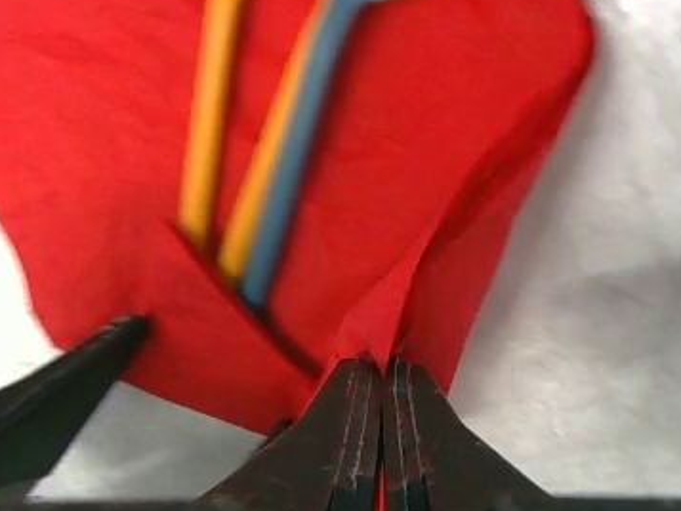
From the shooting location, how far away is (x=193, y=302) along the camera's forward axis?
22.5 centimetres

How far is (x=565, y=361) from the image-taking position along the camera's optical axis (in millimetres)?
188

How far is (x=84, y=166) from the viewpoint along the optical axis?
0.238 metres

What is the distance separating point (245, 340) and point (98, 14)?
10.3 cm

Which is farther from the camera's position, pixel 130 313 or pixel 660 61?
pixel 130 313

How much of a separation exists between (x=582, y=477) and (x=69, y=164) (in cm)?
17.8

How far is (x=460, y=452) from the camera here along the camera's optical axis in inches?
3.64

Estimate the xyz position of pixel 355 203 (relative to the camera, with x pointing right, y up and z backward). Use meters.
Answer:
(0.004, 0.014, -0.198)

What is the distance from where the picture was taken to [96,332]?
229mm

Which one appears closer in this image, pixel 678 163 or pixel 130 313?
pixel 678 163

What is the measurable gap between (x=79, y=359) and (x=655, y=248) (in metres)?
0.160

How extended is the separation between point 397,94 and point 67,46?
10.7 centimetres

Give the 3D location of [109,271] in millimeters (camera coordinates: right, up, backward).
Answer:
(-73, -5, -244)

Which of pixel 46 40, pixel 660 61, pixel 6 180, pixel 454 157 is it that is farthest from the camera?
pixel 6 180

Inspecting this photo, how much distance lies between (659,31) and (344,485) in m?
0.128

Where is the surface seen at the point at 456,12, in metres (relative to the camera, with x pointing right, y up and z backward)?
(0.027, 0.057, -0.175)

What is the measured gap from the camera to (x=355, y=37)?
0.187 meters

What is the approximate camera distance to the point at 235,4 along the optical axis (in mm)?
198

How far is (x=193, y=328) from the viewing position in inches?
9.12

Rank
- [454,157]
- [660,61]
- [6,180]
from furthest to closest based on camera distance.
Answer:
[6,180]
[454,157]
[660,61]

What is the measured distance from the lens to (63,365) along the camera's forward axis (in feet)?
0.714

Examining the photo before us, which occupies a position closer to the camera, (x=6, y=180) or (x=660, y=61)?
(x=660, y=61)

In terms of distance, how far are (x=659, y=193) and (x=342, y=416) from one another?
103 mm
